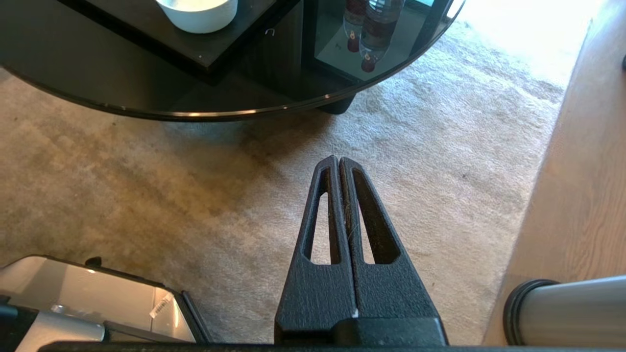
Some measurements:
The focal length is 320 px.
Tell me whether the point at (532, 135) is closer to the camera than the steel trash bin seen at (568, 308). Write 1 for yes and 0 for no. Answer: 0
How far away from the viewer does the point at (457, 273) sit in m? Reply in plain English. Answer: 0.756 m, roughly.
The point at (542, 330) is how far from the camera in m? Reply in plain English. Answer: Depth: 0.646 m.
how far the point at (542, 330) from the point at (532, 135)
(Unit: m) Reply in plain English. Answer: About 0.556 m apart.
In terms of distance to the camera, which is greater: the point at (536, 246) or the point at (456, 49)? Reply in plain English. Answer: The point at (456, 49) is the farther one.
